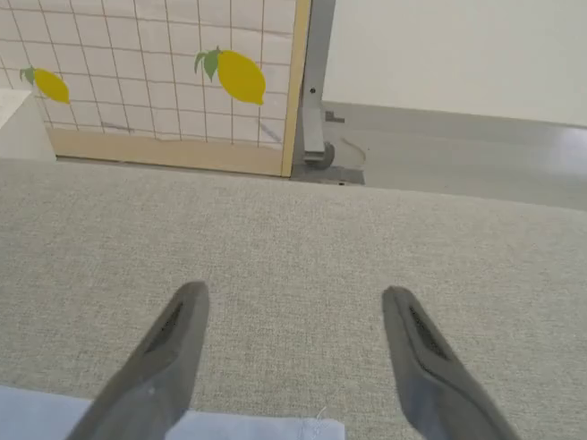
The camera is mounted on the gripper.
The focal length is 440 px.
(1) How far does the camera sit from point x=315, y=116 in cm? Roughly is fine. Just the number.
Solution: 93
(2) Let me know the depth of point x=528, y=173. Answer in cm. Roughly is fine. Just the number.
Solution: 103
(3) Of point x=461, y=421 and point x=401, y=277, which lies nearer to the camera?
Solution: point x=461, y=421
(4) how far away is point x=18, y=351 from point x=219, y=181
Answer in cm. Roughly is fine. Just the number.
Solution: 18
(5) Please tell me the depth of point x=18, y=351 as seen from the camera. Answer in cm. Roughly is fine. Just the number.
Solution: 20
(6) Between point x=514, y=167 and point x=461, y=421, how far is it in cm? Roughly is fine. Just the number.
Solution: 109
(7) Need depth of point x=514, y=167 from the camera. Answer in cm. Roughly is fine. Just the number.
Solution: 104
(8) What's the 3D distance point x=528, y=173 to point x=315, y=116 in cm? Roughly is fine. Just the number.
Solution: 51
